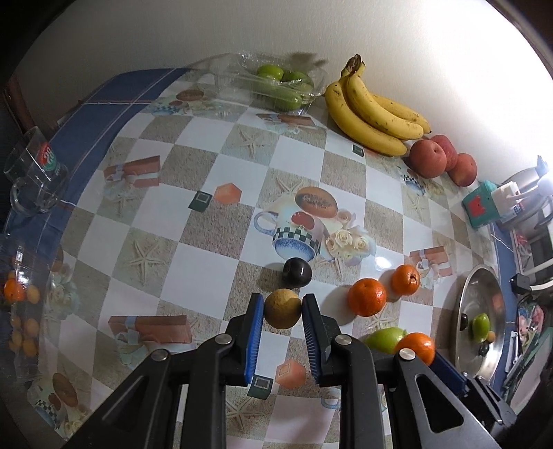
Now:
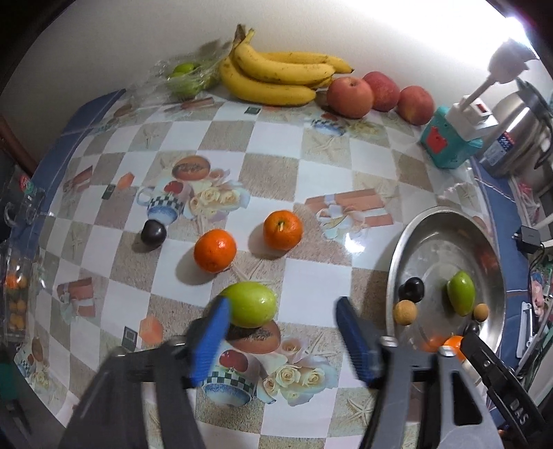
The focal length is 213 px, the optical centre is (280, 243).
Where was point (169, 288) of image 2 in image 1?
hidden
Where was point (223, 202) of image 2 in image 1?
[357, 248]
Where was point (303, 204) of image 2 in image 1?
[408, 256]
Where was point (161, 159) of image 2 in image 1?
[277, 178]
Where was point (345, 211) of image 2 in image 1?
[429, 264]
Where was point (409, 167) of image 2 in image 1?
[459, 227]
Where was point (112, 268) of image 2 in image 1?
[227, 307]
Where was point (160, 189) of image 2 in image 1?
[287, 218]
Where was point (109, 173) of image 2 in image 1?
[194, 175]
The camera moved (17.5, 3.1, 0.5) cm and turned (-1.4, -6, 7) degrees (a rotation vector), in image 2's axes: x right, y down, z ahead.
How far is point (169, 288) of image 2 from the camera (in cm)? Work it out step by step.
In image 1: hidden, so can't triangulate
Depth by eye ≈ 19.0 cm
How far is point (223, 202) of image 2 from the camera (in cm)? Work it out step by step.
In image 1: (357, 248)
Lens distortion: small
Corrected for the turn = (357, 248) rotated by (1.4, 6, -7) degrees = (383, 232)
Shift in x = 383 − 223 = 160 px
Pixels from centre = 383 − 280 = 103 px
Depth = (focal length × move right − pixels from centre × move ahead) ÷ shift = (213 × 17.5 − 103 × 0.5) ÷ 160 = (3727.5 − 51.5) ÷ 160 = 3676 ÷ 160 = 23.0 cm
